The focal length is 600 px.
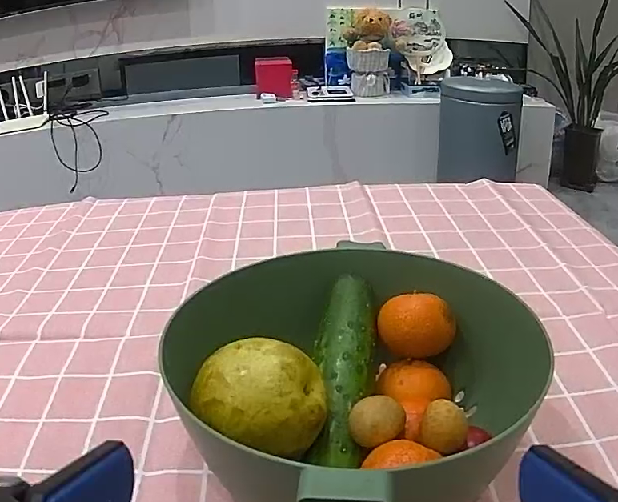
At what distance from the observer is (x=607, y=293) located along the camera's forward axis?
0.483 meters

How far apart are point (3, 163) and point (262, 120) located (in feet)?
2.843

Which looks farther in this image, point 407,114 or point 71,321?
point 407,114

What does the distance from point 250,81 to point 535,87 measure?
1041 millimetres

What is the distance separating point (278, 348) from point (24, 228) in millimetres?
531

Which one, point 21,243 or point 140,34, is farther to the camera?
point 140,34

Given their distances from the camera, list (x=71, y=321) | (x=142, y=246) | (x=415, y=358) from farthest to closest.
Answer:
(x=142, y=246) → (x=71, y=321) → (x=415, y=358)

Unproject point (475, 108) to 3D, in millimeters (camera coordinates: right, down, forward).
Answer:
(465, -408, 1617)

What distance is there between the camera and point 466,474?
0.725 feet

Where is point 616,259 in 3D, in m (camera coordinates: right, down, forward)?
(0.308, 0.004, 0.547)

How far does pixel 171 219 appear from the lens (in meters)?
0.673

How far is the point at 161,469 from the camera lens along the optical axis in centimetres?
31.7

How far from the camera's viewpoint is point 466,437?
0.270m

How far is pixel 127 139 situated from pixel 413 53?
0.978 metres

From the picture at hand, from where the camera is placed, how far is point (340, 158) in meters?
1.887

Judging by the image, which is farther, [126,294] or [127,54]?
[127,54]

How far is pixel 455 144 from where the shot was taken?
1707 mm

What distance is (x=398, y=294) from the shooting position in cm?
37.3

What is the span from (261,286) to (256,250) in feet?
0.722

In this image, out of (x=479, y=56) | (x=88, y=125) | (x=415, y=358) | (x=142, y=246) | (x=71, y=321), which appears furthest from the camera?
(x=479, y=56)

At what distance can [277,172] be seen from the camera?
74.51 inches

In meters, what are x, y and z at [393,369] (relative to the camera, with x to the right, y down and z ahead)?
(0.048, 0.068, 0.337)

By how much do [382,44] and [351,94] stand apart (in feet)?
0.746
